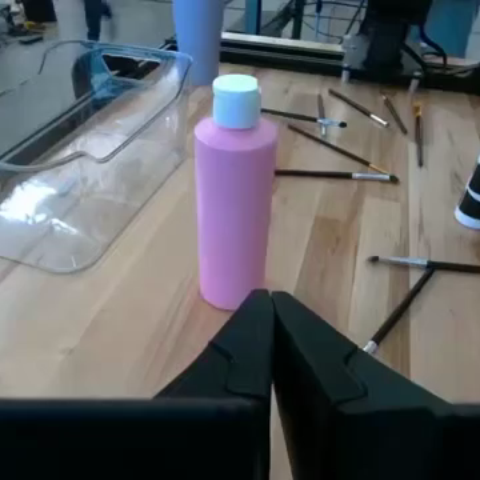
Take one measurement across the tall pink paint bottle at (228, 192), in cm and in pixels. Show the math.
Real size: about 4.7 cm
Endpoints: (196, 192), (271, 192)
Size in pixels = 271 - 196 = 75 px
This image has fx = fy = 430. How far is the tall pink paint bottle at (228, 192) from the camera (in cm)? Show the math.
Depth = focal length * real size / size in pixels = 430 * 4.7 / 75 = 26.9 cm
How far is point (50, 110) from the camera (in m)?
0.530
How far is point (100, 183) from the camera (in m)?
0.453
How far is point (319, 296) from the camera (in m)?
0.336
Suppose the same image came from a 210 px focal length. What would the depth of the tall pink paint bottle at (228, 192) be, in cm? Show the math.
Depth = focal length * real size / size in pixels = 210 * 4.7 / 75 = 13.2 cm
